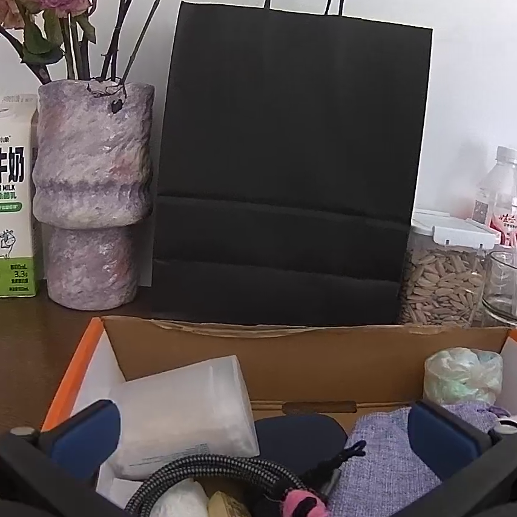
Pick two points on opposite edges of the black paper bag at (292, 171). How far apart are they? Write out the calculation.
Actual span ≈ 25.5 cm
Edge pixels: (158, 155), (416, 186)
Apparent span = √((416 − 158)² + (186 − 155)²) = 260 px
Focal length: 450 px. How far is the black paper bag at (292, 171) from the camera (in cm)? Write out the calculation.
Depth = focal length × actual span ÷ apparent span = 450 × 25.5 ÷ 260 = 44.1 cm
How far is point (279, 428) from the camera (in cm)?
27.2
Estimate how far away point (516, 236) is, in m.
0.511
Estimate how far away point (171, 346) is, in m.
0.306
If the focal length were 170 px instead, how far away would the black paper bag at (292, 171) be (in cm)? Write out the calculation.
Depth = focal length × actual span ÷ apparent span = 170 × 25.5 ÷ 260 = 16.7 cm
